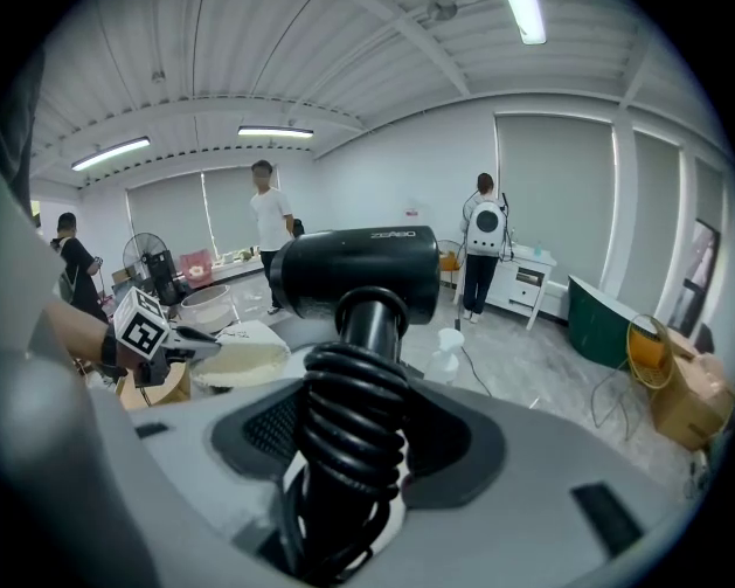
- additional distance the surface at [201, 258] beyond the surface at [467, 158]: 0.86 meters
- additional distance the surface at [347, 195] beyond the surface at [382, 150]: 0.95 meters
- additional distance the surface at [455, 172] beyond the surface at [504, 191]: 0.29 meters
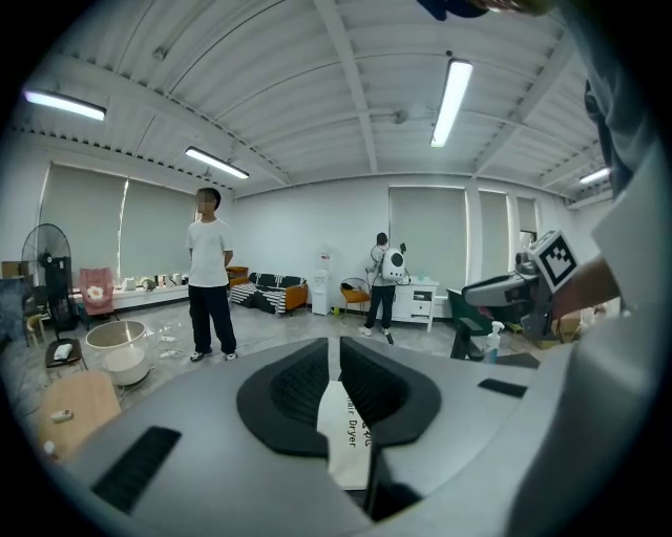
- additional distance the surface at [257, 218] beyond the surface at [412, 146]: 1.70 meters
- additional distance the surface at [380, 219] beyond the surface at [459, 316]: 0.87 meters
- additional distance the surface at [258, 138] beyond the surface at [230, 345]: 0.51 meters
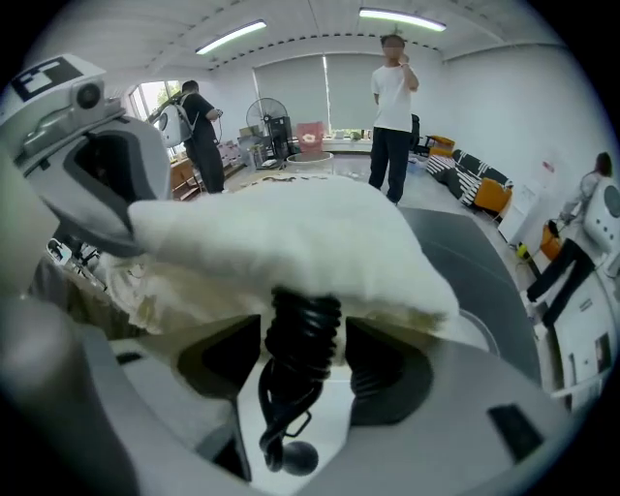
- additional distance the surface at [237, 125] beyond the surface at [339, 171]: 0.71 meters
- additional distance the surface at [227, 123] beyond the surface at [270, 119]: 0.70 meters
